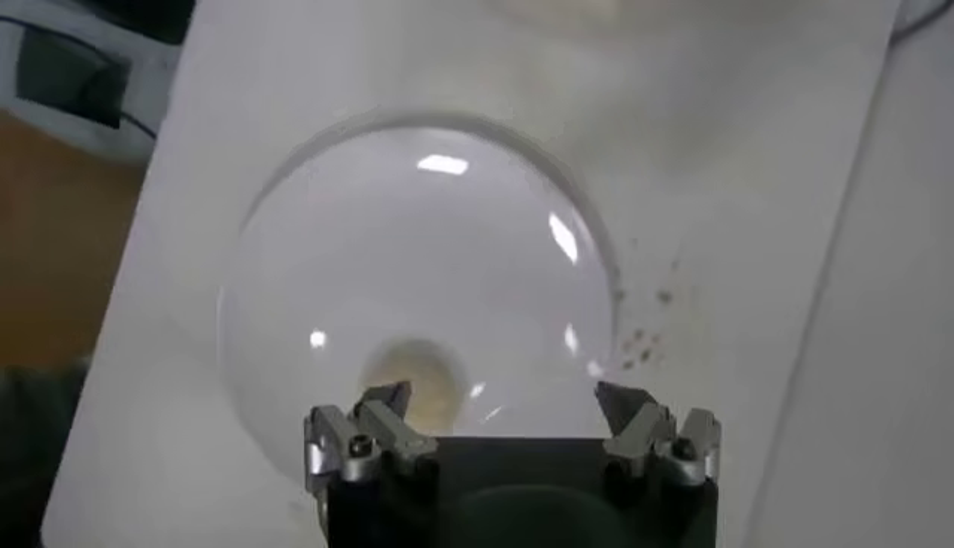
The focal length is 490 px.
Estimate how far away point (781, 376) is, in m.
0.462
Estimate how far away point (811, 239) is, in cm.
45.9
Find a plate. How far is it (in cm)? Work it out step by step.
Position in the image: (358, 255)
Edge pixels: (218, 315), (614, 260)
Apparent size = √((614 − 218)² + (315 − 260)²) = 400 px
True size ≈ 33.4 cm
Depth = focal length × true size ÷ apparent size = 490 × 33.4 ÷ 400 = 40.9 cm
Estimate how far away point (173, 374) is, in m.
0.387
